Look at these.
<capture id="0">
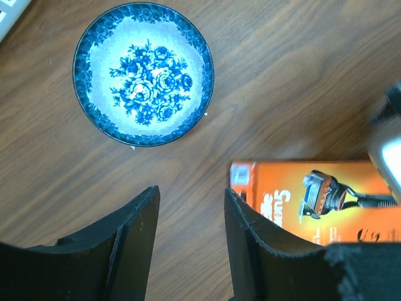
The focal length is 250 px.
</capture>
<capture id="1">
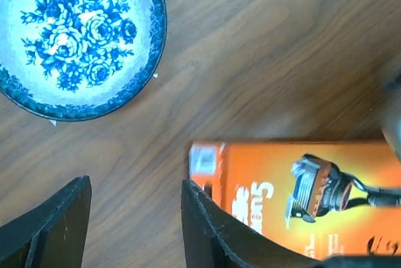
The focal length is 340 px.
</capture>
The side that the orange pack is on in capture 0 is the right.
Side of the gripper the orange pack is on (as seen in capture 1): right
